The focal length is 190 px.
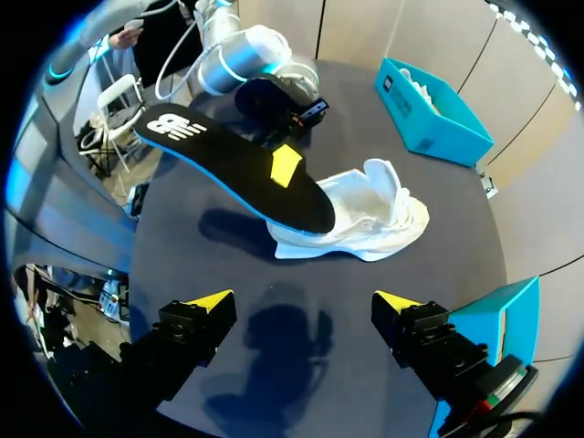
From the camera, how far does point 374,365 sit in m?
0.247

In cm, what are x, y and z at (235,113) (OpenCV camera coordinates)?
(-18.6, -29.9, 43.3)

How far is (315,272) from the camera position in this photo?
0.993 feet

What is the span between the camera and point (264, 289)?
0.286 metres

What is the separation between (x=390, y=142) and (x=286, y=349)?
0.513 meters

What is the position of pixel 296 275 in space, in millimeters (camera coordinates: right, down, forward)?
(-14, 81, 299)

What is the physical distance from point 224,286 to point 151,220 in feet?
0.730

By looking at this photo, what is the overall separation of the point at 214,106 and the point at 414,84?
623mm

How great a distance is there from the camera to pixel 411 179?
0.395 metres

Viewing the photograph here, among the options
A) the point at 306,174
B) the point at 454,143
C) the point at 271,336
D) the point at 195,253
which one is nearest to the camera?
the point at 306,174

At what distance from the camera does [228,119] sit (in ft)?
1.387

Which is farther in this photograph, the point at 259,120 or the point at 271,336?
the point at 271,336

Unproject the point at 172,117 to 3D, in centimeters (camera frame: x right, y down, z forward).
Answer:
(-13.1, -10.6, 13.5)

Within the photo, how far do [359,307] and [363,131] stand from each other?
0.410m

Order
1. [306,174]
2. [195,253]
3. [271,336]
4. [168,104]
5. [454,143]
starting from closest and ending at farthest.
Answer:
[168,104] < [306,174] < [271,336] < [195,253] < [454,143]

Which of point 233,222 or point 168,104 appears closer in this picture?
point 168,104

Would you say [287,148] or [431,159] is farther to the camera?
[431,159]

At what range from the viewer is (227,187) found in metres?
0.150

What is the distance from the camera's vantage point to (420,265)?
12.57 inches

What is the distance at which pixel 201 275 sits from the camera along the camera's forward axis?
0.283 metres

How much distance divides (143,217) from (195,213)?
143mm

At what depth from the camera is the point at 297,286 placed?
0.960 ft

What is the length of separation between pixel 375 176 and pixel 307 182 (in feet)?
0.280
